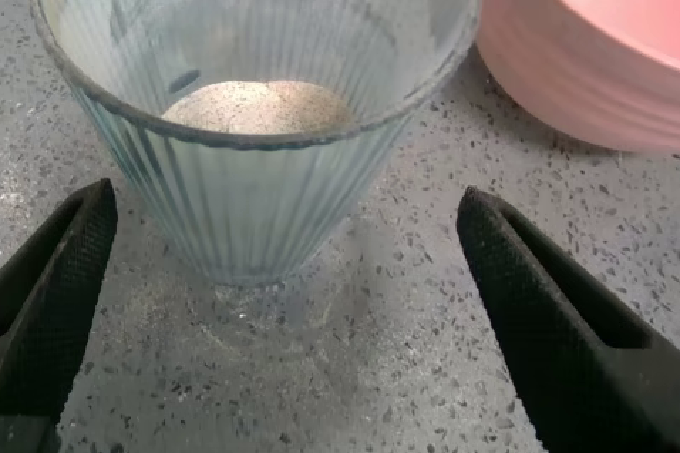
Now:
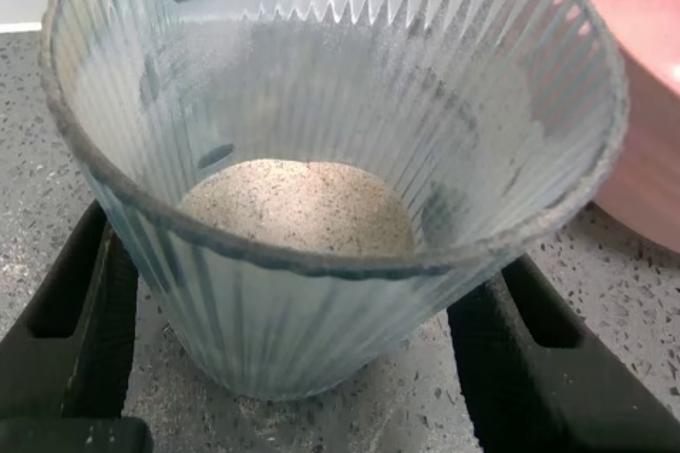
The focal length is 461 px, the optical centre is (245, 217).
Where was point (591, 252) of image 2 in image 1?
[513, 145]
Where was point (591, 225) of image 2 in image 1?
[514, 122]
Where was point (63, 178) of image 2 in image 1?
[42, 113]
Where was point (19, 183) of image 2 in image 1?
[2, 121]
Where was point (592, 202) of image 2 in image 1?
[518, 102]
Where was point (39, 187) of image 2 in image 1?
[21, 123]
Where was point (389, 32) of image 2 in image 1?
out of view
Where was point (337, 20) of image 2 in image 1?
out of view
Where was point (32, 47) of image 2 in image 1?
out of view
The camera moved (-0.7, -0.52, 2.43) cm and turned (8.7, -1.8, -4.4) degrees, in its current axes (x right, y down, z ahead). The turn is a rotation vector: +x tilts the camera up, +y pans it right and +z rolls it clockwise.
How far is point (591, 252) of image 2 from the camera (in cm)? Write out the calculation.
Same point in image 1: (513, 145)
Lens distortion: small
Without the rotation = (513, 145) rotated by (-8.7, 1.8, 4.4) degrees = (532, 236)
Parallax in x = 532 − 591 = -59 px
Pixels from centre = 532 − 245 = 287 px
Depth = (focal length × move right − pixels from centre × move ahead) / parallax = (461 × (-0.7) − 287 × 2.43) / (-59) = (-322.7 − 697.41) / (-59) = -1020.11 / (-59) = 17.3 cm
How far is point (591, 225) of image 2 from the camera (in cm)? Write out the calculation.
Same point in image 1: (514, 122)
Lens distortion: small
Without the rotation = (514, 122) rotated by (-8.7, 1.8, 4.4) degrees = (533, 213)
Parallax in x = 533 − 591 = -58 px
Pixels from centre = 533 − 245 = 288 px
Depth = (focal length × move right − pixels from centre × move ahead) / parallax = (461 × (-0.7) − 288 × 2.43) / (-58) = (-322.7 − 699.84) / (-58) = -1022.54 / (-58) = 17.6 cm
